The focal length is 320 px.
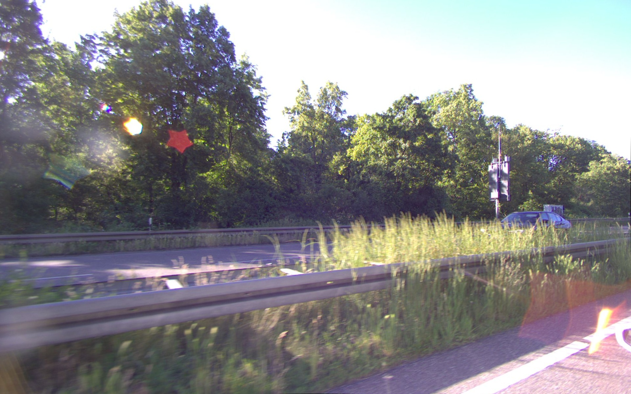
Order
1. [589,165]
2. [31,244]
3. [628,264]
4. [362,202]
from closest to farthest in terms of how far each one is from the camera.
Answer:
[628,264] < [31,244] < [362,202] < [589,165]

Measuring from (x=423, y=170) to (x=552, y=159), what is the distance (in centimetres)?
5314

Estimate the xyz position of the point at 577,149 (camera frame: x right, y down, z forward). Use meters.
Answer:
(46.11, -8.51, 57.50)

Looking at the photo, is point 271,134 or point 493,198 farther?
point 271,134

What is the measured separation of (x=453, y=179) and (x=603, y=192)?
28864 mm

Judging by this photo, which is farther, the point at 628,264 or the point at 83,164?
the point at 83,164

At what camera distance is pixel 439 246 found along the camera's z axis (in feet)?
16.3

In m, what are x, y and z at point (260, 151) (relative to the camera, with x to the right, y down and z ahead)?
(-3.55, -2.88, 20.13)

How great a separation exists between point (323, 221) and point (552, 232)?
10.9 m

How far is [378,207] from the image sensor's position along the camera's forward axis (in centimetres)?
2138

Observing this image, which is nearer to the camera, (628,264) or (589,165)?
(628,264)

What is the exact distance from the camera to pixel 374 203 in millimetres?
21588

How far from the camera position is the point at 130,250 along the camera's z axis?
12410 mm

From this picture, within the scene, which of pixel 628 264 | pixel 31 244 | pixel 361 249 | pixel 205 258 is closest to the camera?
pixel 361 249

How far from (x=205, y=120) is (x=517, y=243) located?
46.5ft

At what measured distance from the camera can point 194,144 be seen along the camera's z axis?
18.9 m

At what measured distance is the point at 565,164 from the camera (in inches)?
2257

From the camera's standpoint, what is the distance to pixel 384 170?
21.9m

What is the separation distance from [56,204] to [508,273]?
20.5 metres

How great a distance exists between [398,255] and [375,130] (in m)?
20.4

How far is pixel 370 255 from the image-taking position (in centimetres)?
446

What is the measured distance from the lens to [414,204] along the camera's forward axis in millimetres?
25447

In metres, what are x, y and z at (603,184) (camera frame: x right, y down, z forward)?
(40.43, -2.04, 45.82)
